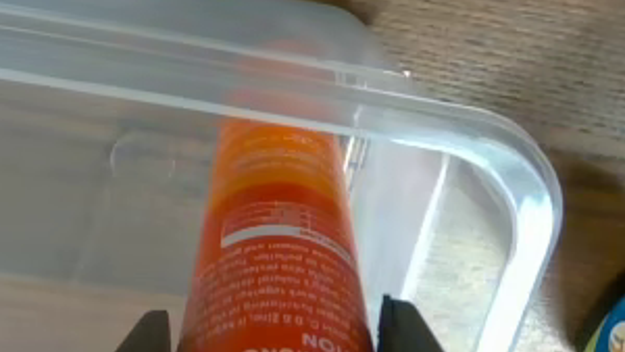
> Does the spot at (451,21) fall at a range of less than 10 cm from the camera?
No
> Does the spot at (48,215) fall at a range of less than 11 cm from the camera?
No
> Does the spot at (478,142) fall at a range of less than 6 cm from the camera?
No
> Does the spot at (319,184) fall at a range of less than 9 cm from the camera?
No
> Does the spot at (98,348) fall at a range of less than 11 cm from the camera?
No
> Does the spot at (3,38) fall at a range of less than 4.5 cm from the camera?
No
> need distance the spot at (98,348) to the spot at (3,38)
18.0 cm
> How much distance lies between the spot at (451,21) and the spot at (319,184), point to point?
10.7 cm
